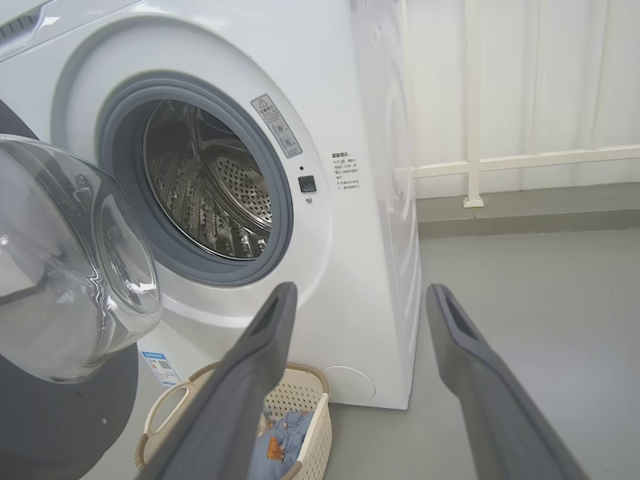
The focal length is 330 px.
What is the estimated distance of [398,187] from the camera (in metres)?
0.56

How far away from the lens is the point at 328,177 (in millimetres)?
423

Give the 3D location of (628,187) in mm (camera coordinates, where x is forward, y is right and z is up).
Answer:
(1119, 1160, 207)

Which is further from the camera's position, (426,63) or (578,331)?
(426,63)

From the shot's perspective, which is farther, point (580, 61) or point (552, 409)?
point (580, 61)

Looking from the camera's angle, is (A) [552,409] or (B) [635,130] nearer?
(A) [552,409]

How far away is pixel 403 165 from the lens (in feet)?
2.10

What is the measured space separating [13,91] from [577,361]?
3.622 feet

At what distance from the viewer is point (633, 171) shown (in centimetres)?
113.0

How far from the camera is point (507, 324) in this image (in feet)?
2.46

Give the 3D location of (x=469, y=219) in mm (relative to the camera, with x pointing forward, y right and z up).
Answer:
(1182, 553, 77)

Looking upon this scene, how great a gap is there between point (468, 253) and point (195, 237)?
866 mm

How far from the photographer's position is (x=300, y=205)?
47.8 cm

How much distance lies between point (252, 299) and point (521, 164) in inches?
43.40

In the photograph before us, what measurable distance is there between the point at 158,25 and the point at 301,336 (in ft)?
1.57

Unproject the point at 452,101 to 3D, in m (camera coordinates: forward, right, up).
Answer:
(1.181, 0.478, 0.502)

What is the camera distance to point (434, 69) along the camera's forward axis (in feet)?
3.81

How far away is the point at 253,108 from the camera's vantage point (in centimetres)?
43.9

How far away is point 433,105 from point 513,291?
29.12 inches

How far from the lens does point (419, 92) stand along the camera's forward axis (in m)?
1.21

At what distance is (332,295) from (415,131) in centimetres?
98.1

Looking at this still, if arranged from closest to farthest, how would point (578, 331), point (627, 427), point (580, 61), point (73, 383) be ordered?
point (73, 383), point (627, 427), point (578, 331), point (580, 61)

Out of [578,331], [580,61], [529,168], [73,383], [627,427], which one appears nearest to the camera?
[73,383]
